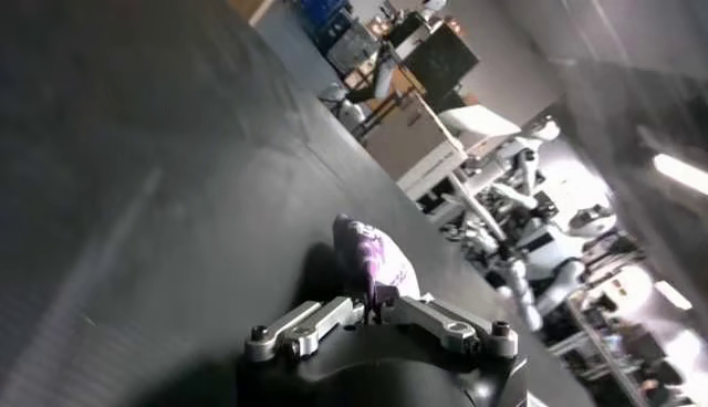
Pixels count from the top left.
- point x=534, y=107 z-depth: 24.1 feet
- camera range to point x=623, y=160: 21.4 feet
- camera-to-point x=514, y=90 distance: 24.0 feet
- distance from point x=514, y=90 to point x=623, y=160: 7.8 feet
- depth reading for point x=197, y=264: 0.6 feet
